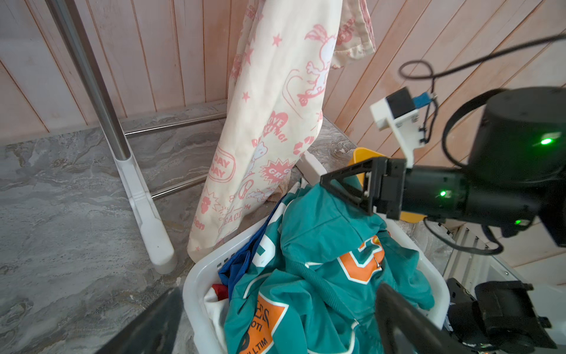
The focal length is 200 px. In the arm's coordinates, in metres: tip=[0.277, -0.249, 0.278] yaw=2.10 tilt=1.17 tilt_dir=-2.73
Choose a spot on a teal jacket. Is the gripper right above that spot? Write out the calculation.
Teal jacket: pixel (327, 255)
Where the gripper would land: (240, 326)
Error right in the picture ≈ 0.085 m
Error up in the picture ≈ 0.060 m
Picture right, in the arm's axes = (cos(yaw), sin(yaw)) = (cos(2.10), sin(2.10)) = (-0.505, 0.863)
Picture up, in the arm's axes = (-sin(yaw), cos(yaw)) = (-0.863, -0.505)
Move = error right * picture right + error up * picture up = 0.085 * (-0.505, 0.863) + 0.060 * (-0.863, -0.505) = (-0.095, 0.043) m
Goal = tip + move = (0.277, -0.249) + (-0.095, 0.043) = (0.182, -0.206) m
Length of the move = sqrt((-0.095)^2 + 0.043^2) = 0.104 m
Lined up (within 0.02 m)? 0.104 >= 0.02, so no
